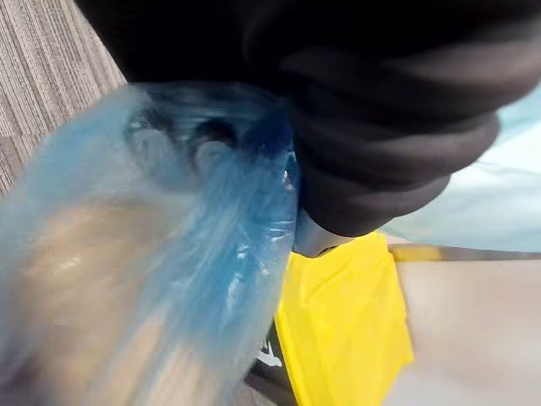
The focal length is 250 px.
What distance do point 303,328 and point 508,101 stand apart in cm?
33.6

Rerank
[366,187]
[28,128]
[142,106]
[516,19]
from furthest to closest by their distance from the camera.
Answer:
[28,128] → [142,106] → [366,187] → [516,19]

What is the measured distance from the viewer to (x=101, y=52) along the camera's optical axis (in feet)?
1.89

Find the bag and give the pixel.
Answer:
(161, 262)

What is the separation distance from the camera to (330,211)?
2.72 inches

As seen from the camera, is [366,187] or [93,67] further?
[93,67]

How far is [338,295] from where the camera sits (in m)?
0.39

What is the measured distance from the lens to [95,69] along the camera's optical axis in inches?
22.31

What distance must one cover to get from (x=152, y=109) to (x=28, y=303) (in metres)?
0.10

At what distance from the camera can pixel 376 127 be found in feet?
0.16

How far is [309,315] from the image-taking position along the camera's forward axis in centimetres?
33.7

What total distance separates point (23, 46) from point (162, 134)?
2.159ft

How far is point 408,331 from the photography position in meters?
0.60

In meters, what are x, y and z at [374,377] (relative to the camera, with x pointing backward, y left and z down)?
(-0.429, -0.164, 0.281)

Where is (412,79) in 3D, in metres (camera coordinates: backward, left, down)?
(-0.040, -0.021, -0.020)

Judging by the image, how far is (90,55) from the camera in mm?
561

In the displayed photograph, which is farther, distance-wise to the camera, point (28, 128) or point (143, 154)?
point (28, 128)

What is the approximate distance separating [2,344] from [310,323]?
29.8 centimetres
